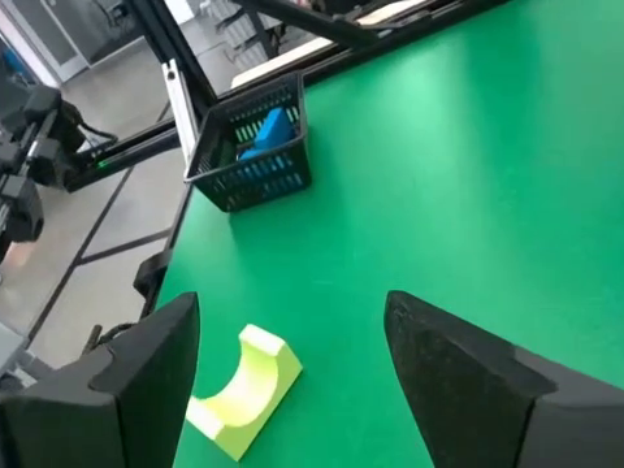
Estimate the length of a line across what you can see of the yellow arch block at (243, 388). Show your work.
Real size ≈ 6.0 cm
Endpoints: (208, 438), (280, 338)
Size in the image = √((280 - 208)² + (438 - 338)²) = 123 px
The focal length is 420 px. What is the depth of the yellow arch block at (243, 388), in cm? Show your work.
Depth = focal length × real size / size in the image = 420 × 6.0 / 123 = 20.5 cm
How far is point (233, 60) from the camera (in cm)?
256.1
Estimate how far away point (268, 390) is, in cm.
22.2
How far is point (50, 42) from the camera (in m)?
4.499
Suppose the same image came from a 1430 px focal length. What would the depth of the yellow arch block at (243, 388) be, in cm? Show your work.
Depth = focal length × real size / size in the image = 1430 × 6.0 / 123 = 69.8 cm
